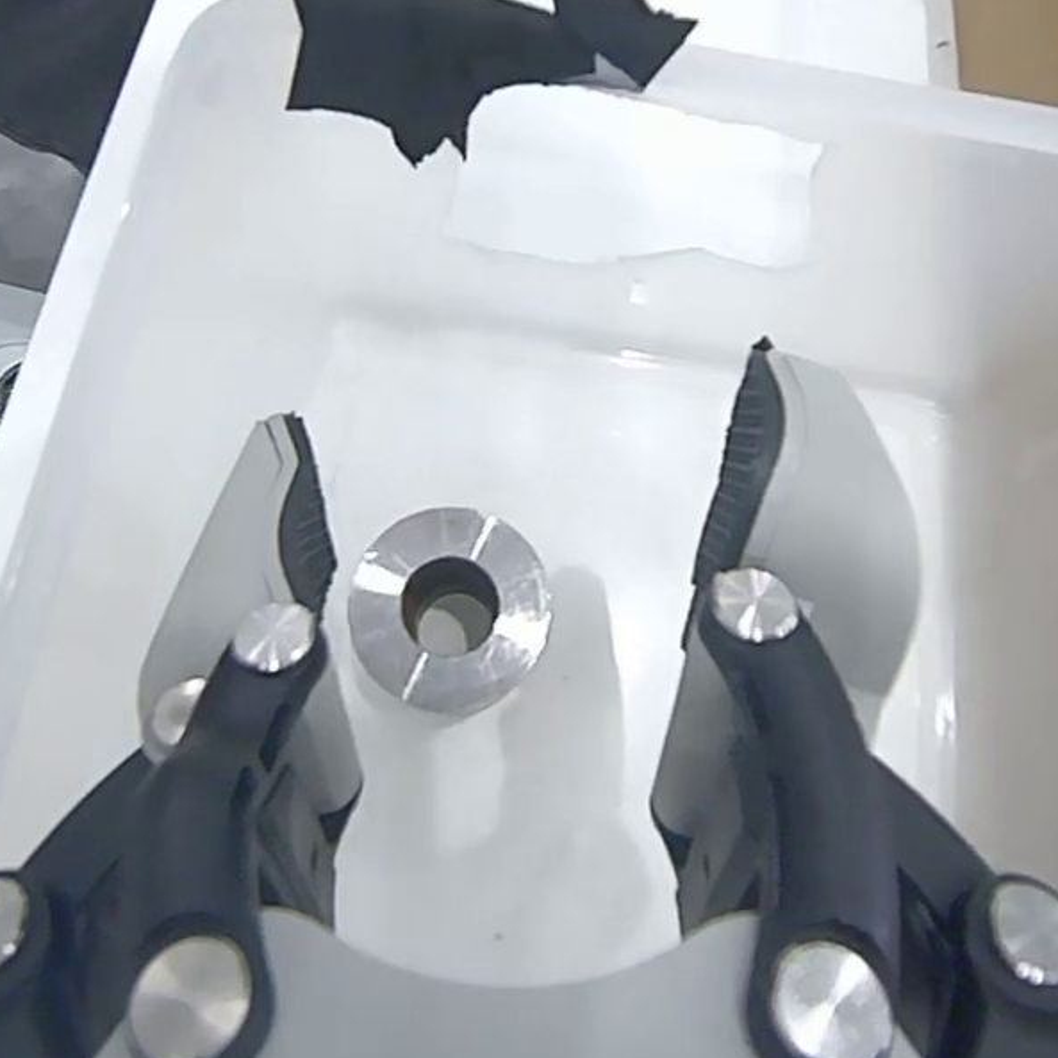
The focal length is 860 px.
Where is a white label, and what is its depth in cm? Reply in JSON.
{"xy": [630, 193], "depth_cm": 17.4}
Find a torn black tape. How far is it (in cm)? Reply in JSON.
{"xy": [432, 43], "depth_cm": 14.7}
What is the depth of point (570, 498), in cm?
22.0
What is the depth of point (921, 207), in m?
0.165
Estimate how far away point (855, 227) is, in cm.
17.4
